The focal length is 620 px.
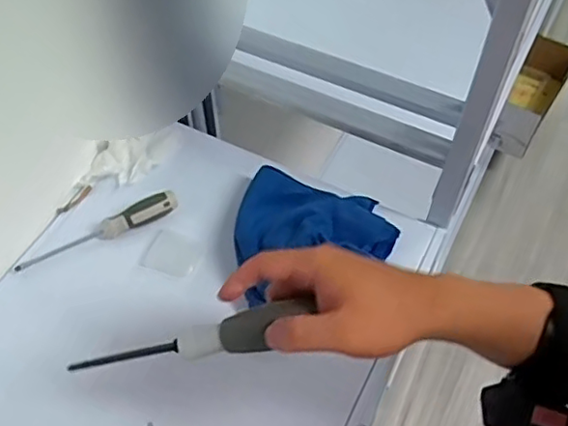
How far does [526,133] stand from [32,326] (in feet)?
5.018

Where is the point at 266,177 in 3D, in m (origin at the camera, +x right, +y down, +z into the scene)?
(-0.020, -0.041, 0.706)

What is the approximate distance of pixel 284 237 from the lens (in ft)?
2.017

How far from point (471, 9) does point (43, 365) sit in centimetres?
54.2

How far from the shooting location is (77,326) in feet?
2.084

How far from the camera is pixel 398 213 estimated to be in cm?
72.2

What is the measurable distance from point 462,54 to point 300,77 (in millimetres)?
181

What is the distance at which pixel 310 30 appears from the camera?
2.368 ft

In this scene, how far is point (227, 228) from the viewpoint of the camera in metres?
0.722

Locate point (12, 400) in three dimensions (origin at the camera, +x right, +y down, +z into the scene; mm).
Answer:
(-264, 182, 600)

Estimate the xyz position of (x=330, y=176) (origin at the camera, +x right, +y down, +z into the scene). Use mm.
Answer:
(56, -44, 743)

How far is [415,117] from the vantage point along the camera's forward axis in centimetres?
68.1

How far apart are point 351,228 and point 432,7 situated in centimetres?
23.7

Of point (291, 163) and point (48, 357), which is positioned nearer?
point (48, 357)

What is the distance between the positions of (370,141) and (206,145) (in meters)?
0.217

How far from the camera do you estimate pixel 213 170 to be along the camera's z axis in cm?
75.2

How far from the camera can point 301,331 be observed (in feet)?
1.300

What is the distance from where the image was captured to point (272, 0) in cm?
71.7

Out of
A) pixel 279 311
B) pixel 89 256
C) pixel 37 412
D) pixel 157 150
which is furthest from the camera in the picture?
pixel 157 150

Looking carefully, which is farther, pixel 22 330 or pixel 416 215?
pixel 416 215

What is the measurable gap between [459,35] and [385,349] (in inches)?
14.46

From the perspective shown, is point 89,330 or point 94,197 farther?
point 94,197

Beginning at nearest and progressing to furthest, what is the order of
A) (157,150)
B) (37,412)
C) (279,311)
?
(279,311) < (37,412) < (157,150)
